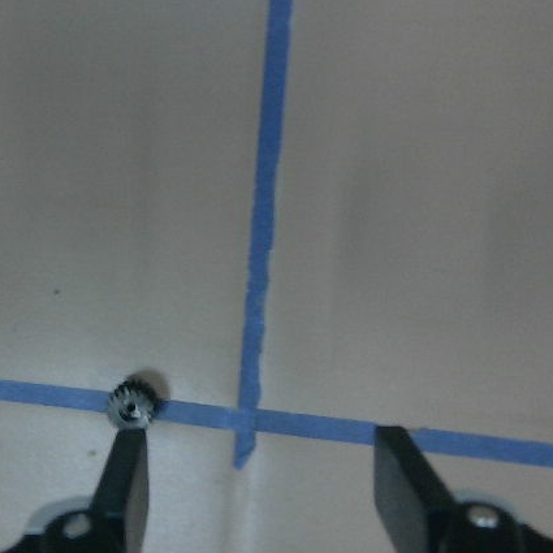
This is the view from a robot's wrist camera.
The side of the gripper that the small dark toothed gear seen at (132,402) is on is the left.
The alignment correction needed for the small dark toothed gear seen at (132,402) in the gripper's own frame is 4.9 cm left and 2.7 cm down.
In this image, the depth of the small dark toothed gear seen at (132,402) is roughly 27.2 cm.
